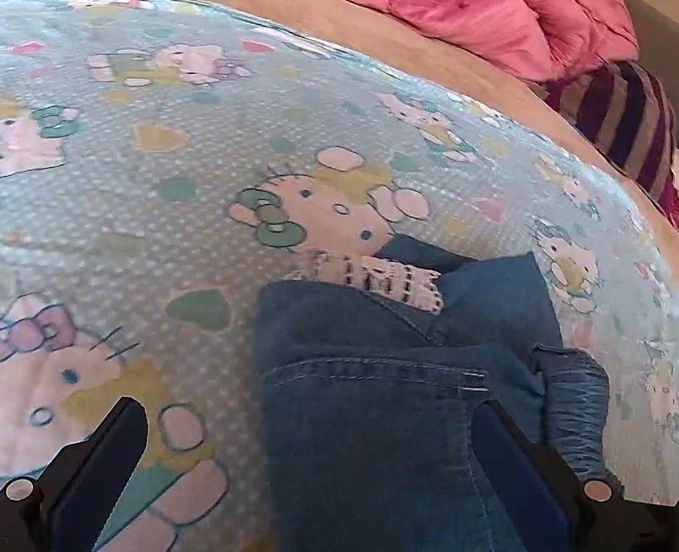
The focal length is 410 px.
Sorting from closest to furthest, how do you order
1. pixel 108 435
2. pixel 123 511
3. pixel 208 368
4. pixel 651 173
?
pixel 108 435
pixel 123 511
pixel 208 368
pixel 651 173

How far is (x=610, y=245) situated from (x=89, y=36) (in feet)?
1.968

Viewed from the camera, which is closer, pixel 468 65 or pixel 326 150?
pixel 326 150

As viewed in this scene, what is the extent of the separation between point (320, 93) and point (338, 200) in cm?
13.9

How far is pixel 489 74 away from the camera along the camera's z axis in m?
0.697

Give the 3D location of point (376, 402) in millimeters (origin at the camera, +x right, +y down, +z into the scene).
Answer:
(12, 41, 126)

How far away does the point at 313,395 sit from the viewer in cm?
12.5

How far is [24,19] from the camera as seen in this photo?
0.814 feet

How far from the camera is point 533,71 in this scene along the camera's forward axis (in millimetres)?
807

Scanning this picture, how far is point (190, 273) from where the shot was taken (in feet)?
0.586

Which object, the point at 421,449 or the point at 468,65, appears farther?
the point at 468,65

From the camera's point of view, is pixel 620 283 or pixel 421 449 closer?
pixel 421 449

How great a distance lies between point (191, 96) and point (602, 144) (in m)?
0.913

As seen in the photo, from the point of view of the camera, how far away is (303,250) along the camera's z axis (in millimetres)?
214

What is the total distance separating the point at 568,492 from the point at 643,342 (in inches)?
14.52

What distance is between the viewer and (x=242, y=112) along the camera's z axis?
270 mm

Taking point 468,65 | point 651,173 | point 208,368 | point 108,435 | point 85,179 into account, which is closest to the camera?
point 108,435

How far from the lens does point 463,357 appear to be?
14.7cm

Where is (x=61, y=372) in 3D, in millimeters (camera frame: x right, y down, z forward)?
(-106, 36, 126)

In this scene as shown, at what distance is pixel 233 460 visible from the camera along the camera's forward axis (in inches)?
5.39

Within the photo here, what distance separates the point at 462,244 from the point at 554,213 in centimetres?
18.7

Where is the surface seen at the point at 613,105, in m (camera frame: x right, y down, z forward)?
(0.669, -0.415, 0.754)

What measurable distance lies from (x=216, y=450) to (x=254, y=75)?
0.291m
